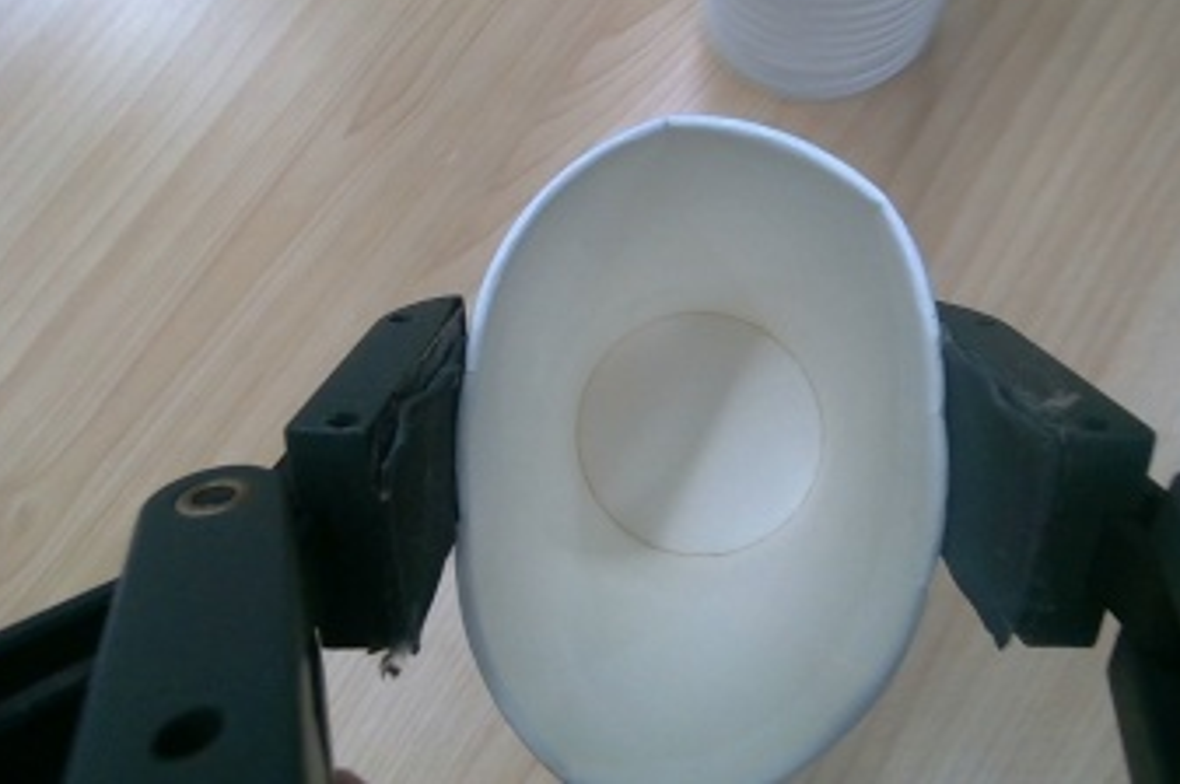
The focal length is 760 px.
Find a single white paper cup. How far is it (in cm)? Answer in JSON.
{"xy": [702, 453], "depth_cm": 13.6}
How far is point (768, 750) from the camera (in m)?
0.089
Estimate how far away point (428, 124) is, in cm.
24.8
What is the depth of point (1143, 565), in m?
0.072
